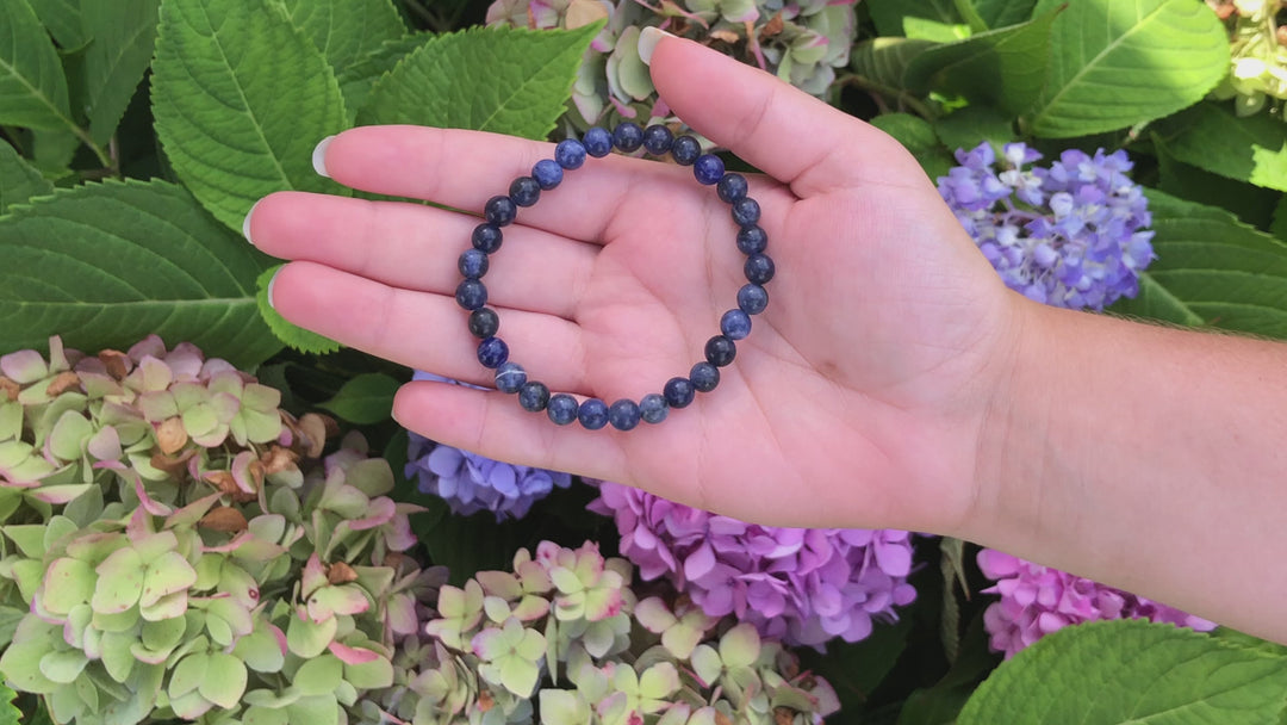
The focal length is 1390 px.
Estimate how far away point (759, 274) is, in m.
0.34
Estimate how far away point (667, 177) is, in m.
0.35
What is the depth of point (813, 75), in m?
0.36
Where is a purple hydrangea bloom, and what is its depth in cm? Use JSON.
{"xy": [765, 567], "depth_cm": 33.3}
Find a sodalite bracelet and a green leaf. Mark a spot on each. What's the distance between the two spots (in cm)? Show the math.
Sodalite bracelet: at (548, 181), depth: about 33.6 cm
Green leaf: at (484, 80), depth: about 32.8 cm
Offset in the image plane: about 2.7 cm
Depth offset = 33.6 - 32.8 = 0.8 cm
Straight-line distance = sqrt(offset in the image plane^2 + depth offset^2) = sqrt(2.7^2 + 0.8^2) = 2.8 cm
